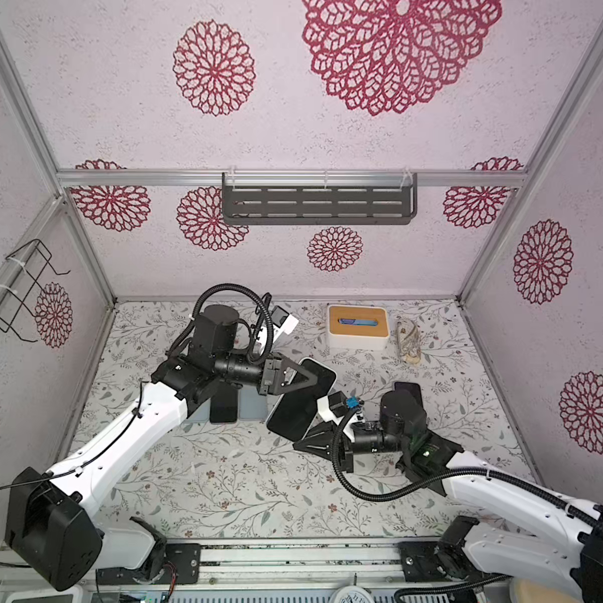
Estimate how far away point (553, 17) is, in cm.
72.0
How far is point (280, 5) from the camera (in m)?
0.699
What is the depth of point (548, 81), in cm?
79.8
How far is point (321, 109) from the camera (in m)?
0.838
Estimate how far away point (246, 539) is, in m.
0.793
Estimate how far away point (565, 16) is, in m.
0.718
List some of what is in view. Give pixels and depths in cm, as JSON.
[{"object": "map print glasses case", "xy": [407, 334], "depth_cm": 110.4}, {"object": "white tissue box wooden lid", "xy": [349, 327], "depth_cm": 110.8}]
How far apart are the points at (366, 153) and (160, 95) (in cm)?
48.9
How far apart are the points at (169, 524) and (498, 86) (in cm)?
118.3
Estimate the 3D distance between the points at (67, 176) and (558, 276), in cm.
121.6
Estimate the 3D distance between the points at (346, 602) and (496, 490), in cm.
37.0
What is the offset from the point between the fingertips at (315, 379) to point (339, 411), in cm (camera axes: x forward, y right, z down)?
-5.4, 3.2, 4.5
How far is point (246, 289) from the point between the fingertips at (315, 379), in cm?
22.2
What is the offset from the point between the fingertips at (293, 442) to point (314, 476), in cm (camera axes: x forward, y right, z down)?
18.9, 6.1, 13.4
